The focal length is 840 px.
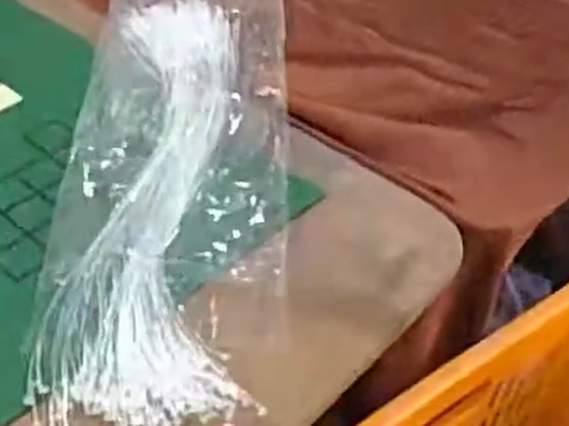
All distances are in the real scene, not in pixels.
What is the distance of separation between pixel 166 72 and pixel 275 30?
4.75 inches

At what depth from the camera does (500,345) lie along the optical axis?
0.680m

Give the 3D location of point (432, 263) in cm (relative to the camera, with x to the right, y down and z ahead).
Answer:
(9.9, 3.4, 55.4)

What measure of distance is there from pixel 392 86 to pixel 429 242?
236 mm

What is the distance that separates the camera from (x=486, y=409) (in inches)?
29.43

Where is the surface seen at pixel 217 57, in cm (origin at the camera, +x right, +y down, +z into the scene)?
(-5.5, -12.8, 70.0)

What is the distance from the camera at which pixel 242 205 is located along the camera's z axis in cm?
56.9

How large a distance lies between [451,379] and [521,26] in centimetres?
33.5

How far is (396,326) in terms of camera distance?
0.518 meters

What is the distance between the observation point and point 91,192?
1.917 feet

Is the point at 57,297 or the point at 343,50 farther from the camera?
the point at 343,50

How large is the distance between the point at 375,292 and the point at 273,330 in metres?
0.075

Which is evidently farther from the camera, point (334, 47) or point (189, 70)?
point (334, 47)

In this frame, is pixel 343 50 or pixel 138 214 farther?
pixel 343 50

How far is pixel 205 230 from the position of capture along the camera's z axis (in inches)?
21.52

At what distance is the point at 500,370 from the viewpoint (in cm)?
70.3

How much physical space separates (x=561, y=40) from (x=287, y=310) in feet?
1.328

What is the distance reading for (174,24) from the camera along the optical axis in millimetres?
742

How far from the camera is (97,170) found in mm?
600

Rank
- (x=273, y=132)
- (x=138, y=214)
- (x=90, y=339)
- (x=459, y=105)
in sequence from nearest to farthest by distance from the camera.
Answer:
(x=90, y=339) → (x=138, y=214) → (x=273, y=132) → (x=459, y=105)

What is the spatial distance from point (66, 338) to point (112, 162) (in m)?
0.160

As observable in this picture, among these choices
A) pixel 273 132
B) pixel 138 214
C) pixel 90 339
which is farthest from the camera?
pixel 273 132

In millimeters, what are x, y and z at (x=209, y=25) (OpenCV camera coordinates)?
(-65, -163, 742)
